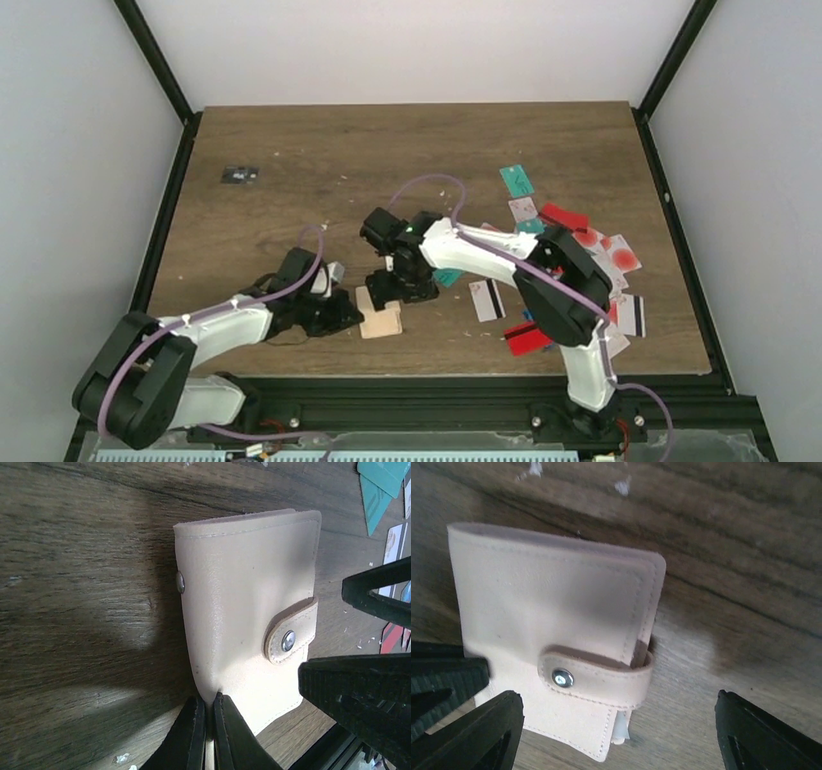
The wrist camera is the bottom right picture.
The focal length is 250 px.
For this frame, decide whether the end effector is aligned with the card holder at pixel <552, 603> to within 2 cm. No.
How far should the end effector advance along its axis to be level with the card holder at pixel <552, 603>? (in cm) 1.3
